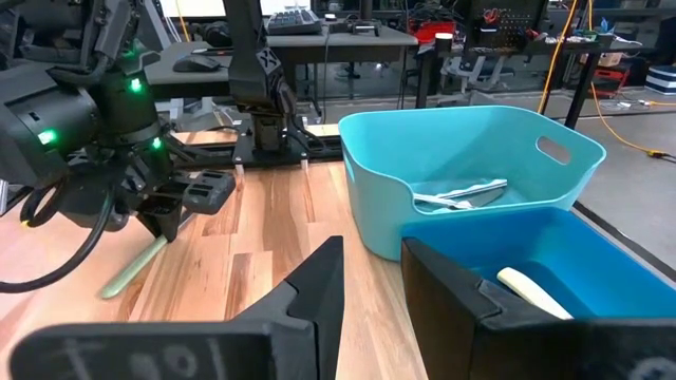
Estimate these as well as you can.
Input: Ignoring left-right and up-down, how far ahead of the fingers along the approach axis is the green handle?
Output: 221 mm
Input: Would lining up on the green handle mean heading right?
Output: nope
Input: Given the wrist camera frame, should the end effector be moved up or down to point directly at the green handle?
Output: down
